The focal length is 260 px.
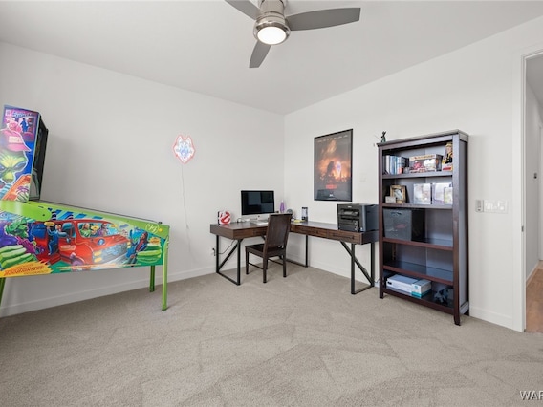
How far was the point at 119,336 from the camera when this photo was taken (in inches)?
87.9

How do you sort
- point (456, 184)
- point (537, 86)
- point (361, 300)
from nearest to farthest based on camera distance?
1. point (456, 184)
2. point (361, 300)
3. point (537, 86)

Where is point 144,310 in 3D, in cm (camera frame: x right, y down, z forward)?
(-133, 113, 273)

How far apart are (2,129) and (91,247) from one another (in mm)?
1105

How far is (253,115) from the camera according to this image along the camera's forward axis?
450cm

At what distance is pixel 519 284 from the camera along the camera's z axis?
2402 millimetres

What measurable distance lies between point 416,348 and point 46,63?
448cm

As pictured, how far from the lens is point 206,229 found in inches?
156

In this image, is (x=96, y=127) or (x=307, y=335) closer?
(x=307, y=335)

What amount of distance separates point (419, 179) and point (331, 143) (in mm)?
1450

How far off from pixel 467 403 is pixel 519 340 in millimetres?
1133

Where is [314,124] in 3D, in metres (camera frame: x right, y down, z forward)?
(0.71, -1.30, 4.36)

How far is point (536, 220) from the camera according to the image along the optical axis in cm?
427

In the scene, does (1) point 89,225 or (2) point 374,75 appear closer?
(1) point 89,225

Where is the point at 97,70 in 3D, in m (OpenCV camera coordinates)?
(-2.06, -1.58, 3.08)

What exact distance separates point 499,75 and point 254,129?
3168 millimetres

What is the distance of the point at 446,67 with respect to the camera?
2850 millimetres

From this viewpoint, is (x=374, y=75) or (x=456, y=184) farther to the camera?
(x=374, y=75)

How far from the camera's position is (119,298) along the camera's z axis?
3035 mm

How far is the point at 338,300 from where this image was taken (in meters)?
3.02

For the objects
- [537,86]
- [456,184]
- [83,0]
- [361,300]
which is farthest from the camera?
[537,86]

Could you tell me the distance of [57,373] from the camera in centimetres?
178

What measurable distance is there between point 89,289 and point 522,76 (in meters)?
4.89
